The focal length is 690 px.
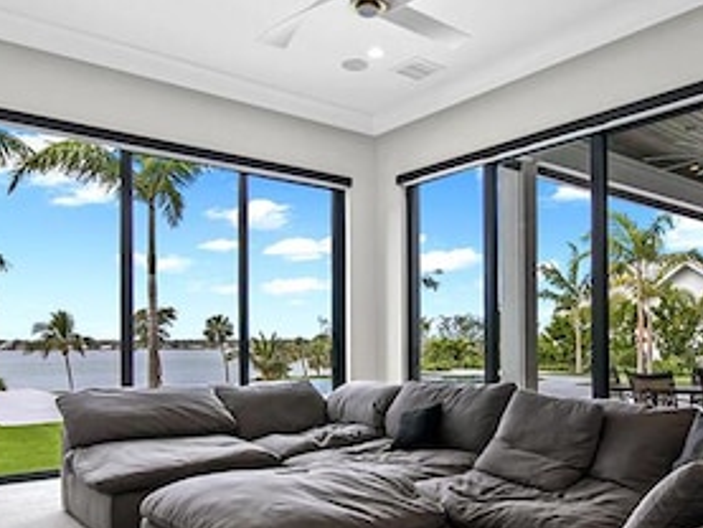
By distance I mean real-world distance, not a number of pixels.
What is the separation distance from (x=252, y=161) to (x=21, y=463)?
10.4ft

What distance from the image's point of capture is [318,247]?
6839mm

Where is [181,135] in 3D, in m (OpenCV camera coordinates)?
(-1.39, -0.99, 5.77)

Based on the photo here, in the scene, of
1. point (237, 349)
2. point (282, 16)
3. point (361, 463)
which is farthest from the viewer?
point (237, 349)

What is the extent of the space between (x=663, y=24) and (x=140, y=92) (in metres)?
3.75

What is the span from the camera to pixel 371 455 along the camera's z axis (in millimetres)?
3921

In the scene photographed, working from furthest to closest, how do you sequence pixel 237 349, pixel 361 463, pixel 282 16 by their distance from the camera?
1. pixel 237 349
2. pixel 282 16
3. pixel 361 463

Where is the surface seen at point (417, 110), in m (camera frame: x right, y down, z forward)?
(0.58, -1.32, 6.49)

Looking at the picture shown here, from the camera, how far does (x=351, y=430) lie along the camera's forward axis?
4.39 metres

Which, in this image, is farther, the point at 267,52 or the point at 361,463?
the point at 267,52

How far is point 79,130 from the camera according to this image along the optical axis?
17.1 feet

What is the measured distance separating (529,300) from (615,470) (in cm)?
314

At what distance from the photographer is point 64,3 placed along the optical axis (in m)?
4.69

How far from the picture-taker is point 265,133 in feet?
20.8

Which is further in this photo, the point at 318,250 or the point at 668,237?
the point at 318,250

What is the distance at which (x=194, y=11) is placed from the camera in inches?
189

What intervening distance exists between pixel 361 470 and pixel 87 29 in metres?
3.73

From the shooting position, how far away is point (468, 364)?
6.28 m

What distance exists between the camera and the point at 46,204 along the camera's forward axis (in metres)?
5.40

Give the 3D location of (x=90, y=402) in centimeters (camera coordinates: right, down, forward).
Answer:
(-162, 87, 415)

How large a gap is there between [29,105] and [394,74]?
2814 millimetres

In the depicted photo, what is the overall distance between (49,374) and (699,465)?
16.5 ft

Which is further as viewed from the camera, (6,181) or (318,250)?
(318,250)
